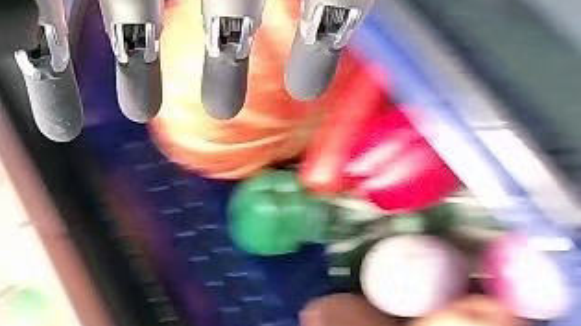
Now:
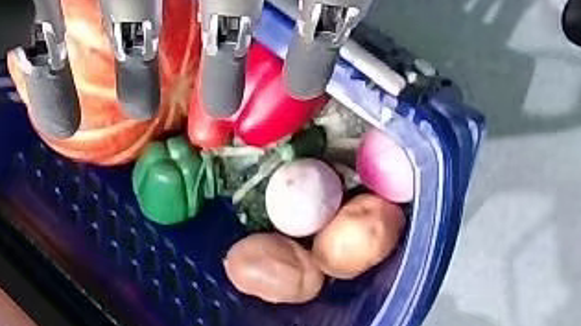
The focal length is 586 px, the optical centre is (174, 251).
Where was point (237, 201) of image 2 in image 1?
[331, 253]
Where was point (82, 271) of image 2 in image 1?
[163, 278]
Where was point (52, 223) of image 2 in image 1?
[149, 222]
